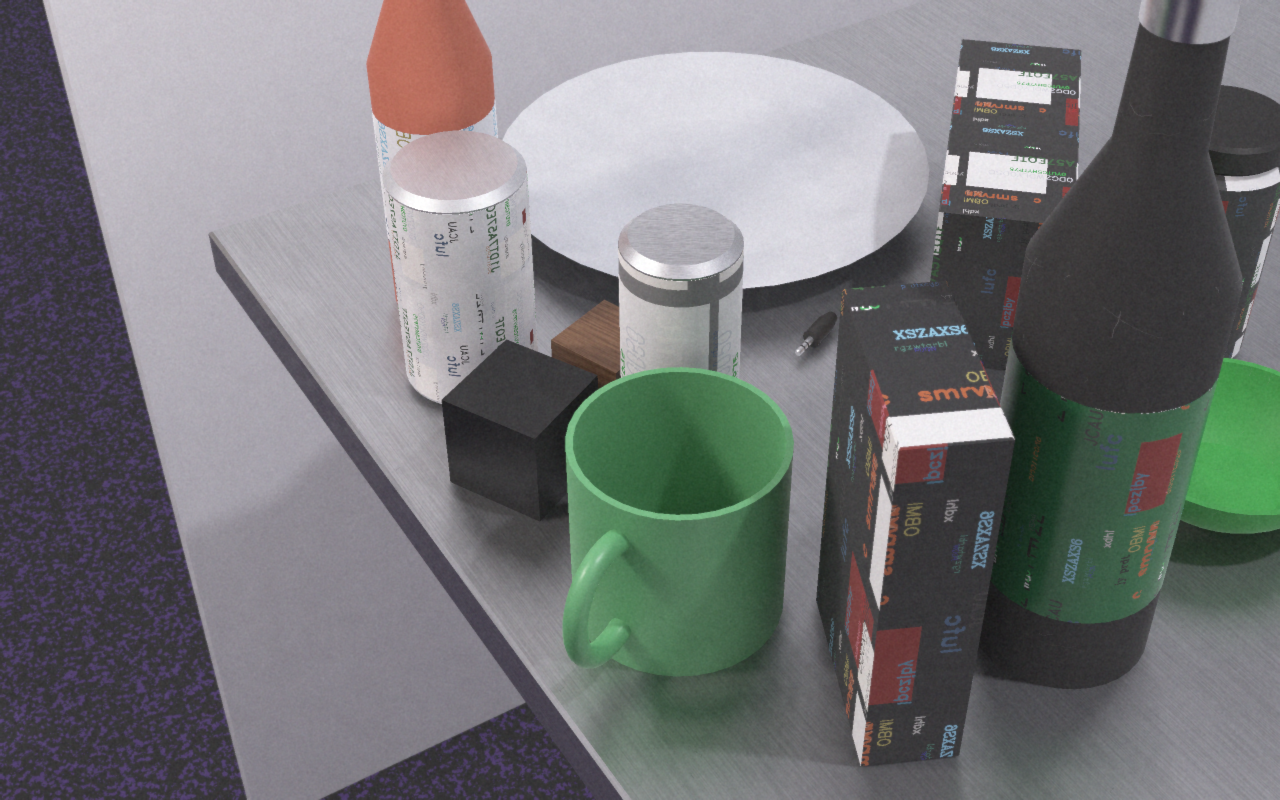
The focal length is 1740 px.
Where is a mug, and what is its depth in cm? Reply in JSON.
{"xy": [670, 563], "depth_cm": 67.8}
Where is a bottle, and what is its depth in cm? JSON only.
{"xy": [1116, 367], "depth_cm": 60.5}
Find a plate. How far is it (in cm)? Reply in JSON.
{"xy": [725, 153], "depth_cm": 101.5}
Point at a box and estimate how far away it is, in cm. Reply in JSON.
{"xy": [1003, 177], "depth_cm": 83.7}
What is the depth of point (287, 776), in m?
1.626
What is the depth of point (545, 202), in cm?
96.2
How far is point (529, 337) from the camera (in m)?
0.843
